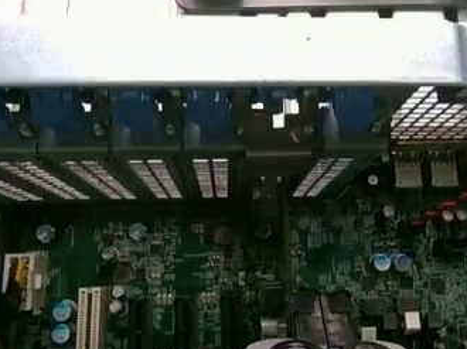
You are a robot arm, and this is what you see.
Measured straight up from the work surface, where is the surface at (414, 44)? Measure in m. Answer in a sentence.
The surface at (414, 44) is 0.170 m above the work surface.
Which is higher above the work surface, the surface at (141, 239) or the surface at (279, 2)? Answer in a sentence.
Of the surface at (141, 239) and the surface at (279, 2), the surface at (141, 239) is higher.
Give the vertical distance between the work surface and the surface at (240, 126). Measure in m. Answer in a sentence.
Measured up from the work surface, the surface at (240, 126) is at 0.129 m.
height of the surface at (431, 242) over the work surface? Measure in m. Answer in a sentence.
Relative to the work surface, the height of the surface at (431, 242) is 0.021 m.
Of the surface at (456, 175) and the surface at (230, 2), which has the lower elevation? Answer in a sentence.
The one that's lower is the surface at (230, 2).
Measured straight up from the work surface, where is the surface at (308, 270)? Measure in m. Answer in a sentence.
Measured up from the work surface, the surface at (308, 270) is at 0.020 m.
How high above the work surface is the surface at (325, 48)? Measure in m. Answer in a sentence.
Relative to the work surface, the height of the surface at (325, 48) is 0.170 m.
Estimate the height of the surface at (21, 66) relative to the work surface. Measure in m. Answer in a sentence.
The surface at (21, 66) is 0.170 m above the work surface.
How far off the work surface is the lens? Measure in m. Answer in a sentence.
The camera is 0.289 m above the work surface.
